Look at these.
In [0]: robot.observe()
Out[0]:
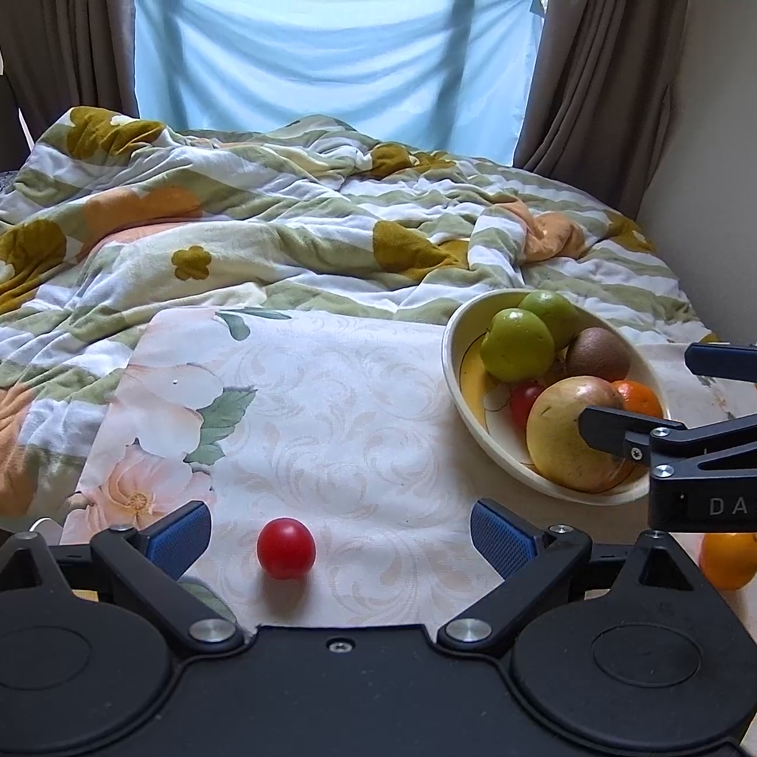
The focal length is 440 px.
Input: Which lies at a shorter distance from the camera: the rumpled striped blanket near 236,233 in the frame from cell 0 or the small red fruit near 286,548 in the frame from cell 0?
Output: the small red fruit
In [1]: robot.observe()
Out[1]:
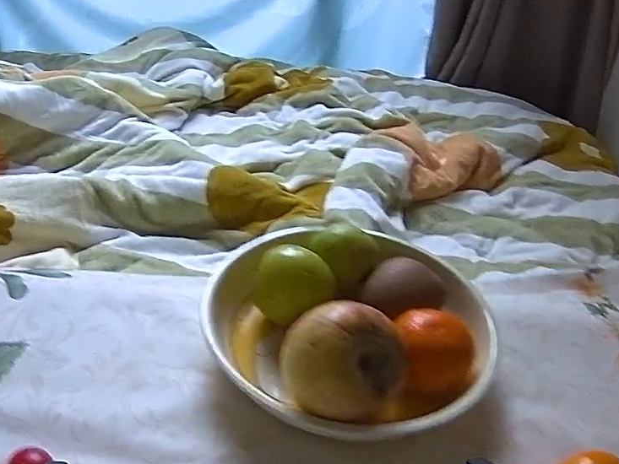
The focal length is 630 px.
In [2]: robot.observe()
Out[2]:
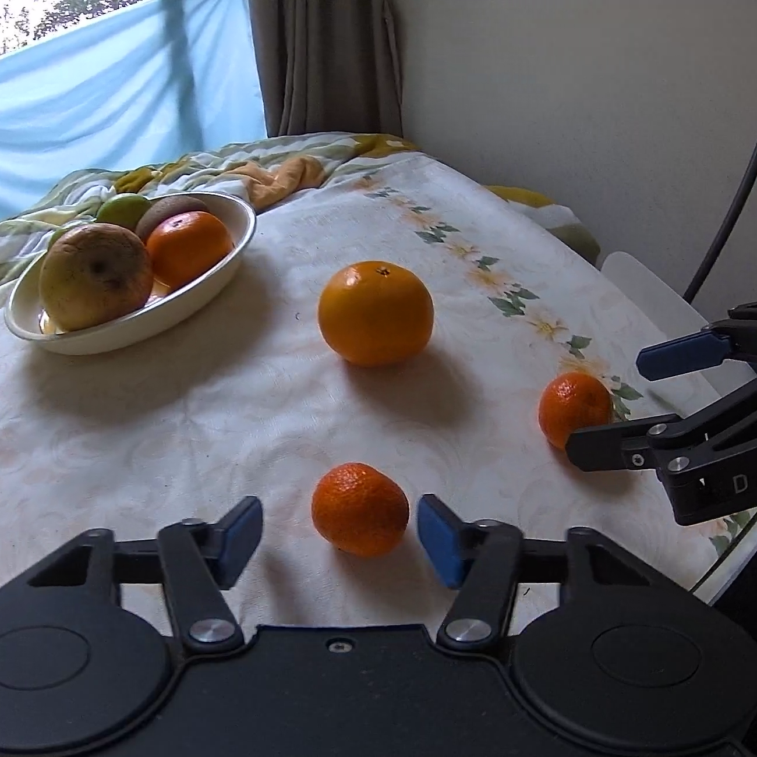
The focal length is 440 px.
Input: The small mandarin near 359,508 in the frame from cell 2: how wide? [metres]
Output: 0.035 m
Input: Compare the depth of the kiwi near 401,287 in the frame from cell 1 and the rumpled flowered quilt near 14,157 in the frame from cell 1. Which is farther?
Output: the rumpled flowered quilt
